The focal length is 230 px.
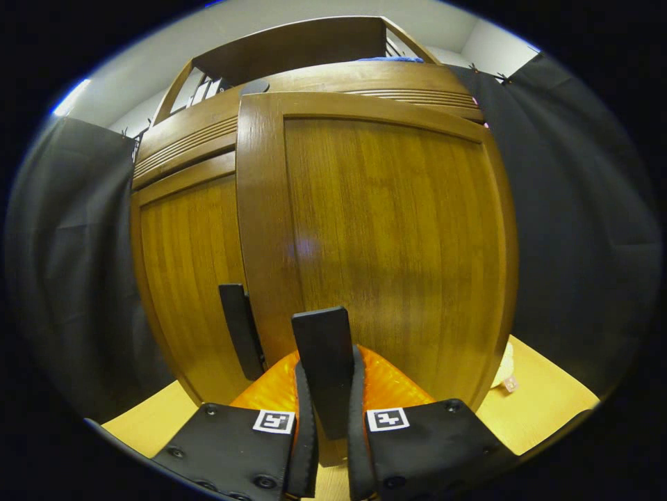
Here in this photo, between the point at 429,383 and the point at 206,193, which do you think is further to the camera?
the point at 206,193

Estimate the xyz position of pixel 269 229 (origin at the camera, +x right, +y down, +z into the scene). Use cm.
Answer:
(-4.3, -1.6, 14.7)

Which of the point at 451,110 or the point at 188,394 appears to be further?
the point at 188,394

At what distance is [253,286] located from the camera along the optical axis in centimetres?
14.5

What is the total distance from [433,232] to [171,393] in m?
0.719

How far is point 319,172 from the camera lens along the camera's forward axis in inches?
6.15

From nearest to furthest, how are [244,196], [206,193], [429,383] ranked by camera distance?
[244,196] < [429,383] < [206,193]

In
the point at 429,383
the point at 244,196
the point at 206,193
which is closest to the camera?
the point at 244,196

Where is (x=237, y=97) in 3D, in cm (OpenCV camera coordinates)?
(-13.7, -25.6, 22.8)

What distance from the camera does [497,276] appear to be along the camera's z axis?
0.196m

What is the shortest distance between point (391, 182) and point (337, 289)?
0.105m

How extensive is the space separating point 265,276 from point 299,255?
2.9cm

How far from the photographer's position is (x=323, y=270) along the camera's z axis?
0.521 feet

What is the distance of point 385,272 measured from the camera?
0.171 metres

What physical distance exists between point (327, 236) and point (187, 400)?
593 mm

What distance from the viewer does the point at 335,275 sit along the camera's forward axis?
161 millimetres

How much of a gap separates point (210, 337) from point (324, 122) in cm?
32.9

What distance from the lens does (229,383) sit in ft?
0.891

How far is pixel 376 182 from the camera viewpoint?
0.166 m

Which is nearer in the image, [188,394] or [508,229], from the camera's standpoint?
[508,229]

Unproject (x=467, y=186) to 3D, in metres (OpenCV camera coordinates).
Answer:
(0.132, -0.072, 0.182)

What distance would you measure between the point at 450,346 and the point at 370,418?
169 millimetres

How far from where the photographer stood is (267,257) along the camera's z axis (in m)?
0.147
